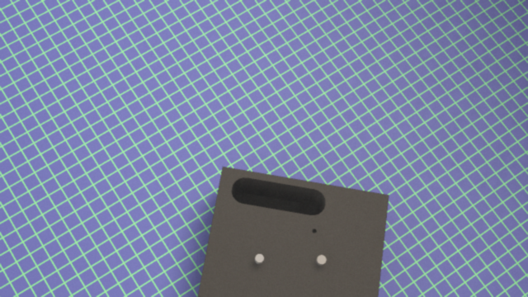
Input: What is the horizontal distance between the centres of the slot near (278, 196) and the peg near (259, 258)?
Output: 6.2 cm
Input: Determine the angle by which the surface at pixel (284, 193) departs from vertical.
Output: 0°
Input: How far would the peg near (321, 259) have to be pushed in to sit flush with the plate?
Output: 0.6 cm
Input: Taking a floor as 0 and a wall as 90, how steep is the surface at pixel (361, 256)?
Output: 0°
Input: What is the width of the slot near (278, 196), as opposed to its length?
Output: 2.5 cm
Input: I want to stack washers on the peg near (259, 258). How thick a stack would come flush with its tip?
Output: 0.8 cm
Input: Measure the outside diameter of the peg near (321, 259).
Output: 0.8 cm
